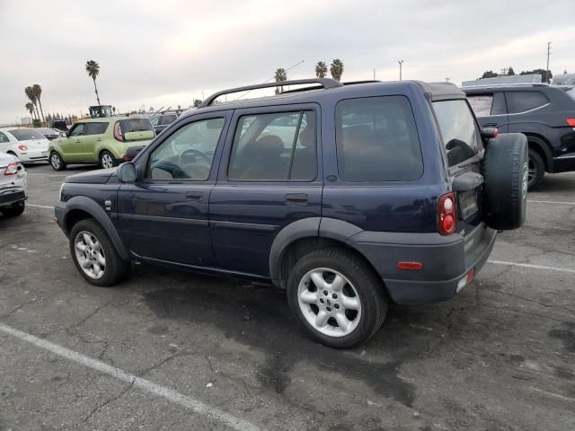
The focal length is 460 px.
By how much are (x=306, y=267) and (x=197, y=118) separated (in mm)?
1623

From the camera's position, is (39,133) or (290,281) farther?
(39,133)

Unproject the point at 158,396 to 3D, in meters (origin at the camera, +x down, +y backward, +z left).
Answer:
(1.12, -2.86, 0.80)

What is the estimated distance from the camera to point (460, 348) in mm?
3234

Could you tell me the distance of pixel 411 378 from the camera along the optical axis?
9.59 feet

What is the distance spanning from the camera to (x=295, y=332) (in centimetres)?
359

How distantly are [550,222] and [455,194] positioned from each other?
4237 millimetres

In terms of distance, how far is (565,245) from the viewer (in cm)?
529

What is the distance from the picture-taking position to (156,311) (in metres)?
4.12

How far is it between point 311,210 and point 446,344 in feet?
4.50

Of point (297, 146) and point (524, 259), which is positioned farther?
point (524, 259)

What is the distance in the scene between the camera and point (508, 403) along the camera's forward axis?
2.63 m

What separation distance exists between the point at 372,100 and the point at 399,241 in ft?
3.08

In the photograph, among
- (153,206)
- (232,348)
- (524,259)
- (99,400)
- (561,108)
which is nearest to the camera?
(99,400)

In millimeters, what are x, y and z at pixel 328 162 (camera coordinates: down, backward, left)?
(-355, -3121, -276)

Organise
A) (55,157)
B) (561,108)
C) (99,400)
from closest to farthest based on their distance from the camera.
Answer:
(99,400) → (561,108) → (55,157)

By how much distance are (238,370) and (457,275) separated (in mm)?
1558

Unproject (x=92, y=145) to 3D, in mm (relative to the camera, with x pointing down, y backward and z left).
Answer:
(-2150, -14281, 6034)

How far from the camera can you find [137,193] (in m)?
4.12

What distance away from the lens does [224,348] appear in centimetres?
340

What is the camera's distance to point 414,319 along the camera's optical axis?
370cm

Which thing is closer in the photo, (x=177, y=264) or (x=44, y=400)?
(x=44, y=400)

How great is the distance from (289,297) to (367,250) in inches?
30.0
